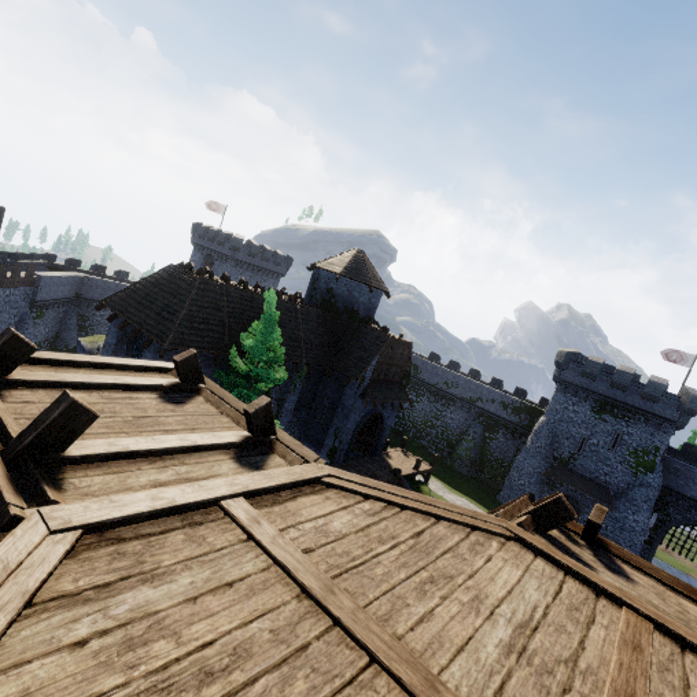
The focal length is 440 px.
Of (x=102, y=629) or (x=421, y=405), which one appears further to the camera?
(x=421, y=405)

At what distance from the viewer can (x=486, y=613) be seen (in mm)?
3471

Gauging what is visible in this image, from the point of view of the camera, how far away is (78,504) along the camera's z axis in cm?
280

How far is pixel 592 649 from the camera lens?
3.52 metres

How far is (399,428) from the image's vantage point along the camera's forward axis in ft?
191

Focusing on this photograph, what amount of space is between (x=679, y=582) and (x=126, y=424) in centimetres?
631

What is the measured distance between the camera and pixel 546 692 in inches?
114

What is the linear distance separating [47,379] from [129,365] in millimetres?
1340

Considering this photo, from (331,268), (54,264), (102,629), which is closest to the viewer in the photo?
(102,629)

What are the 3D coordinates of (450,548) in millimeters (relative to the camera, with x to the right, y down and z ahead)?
(973, 1915, 4301)

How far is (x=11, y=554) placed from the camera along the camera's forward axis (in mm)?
2248

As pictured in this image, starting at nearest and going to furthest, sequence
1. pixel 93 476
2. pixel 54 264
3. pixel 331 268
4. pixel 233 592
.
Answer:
pixel 233 592 < pixel 93 476 < pixel 331 268 < pixel 54 264

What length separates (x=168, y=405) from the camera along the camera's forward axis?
5067mm

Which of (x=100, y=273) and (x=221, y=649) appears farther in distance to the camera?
(x=100, y=273)

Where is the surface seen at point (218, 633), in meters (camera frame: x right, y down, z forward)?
(-0.71, 1.55, 2.39)

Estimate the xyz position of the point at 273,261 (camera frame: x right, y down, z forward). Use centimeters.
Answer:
(-1119, -1296, 6437)

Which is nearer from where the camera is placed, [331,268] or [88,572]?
[88,572]

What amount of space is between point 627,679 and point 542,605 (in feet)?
2.32

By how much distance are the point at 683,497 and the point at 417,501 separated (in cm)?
4804

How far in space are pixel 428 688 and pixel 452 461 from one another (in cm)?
5175

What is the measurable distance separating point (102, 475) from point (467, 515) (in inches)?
147

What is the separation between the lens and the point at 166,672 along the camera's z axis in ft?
6.74

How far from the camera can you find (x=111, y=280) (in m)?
51.7
